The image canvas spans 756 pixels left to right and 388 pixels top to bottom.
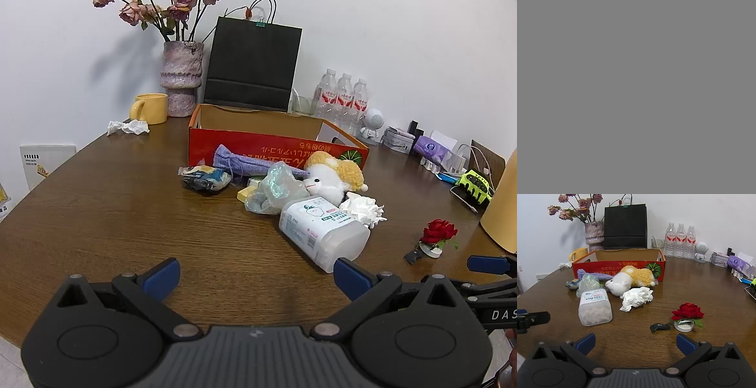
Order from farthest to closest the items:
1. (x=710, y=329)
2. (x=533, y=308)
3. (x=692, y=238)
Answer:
(x=692, y=238) > (x=533, y=308) > (x=710, y=329)

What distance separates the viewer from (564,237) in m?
0.860

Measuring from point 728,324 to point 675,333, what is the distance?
0.473ft

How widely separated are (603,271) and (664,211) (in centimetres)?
58.5

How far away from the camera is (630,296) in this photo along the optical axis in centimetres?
29.5

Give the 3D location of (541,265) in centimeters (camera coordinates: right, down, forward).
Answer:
(-100.0, -30.6, 102.8)

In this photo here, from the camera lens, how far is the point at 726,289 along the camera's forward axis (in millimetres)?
387

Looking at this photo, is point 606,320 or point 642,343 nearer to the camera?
point 642,343

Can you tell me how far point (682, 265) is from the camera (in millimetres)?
601

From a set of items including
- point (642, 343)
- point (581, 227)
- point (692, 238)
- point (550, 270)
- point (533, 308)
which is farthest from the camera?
point (550, 270)

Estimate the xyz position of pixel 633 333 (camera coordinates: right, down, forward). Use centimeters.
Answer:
(-0.6, 7.9, 22.2)

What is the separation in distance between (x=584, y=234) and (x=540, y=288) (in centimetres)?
58.5

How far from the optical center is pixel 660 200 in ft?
2.080

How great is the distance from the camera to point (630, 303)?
0.280 meters

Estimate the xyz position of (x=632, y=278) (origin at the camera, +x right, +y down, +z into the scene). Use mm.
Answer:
(-12, -34, 346)

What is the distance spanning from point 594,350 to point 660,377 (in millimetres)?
172

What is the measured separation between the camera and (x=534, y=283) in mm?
1177

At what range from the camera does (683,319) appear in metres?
0.218

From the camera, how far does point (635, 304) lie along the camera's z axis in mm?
276

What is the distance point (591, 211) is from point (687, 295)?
0.848m

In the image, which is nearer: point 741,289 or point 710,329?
point 710,329

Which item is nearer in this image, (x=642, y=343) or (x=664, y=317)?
(x=642, y=343)

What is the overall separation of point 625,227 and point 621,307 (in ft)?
1.839
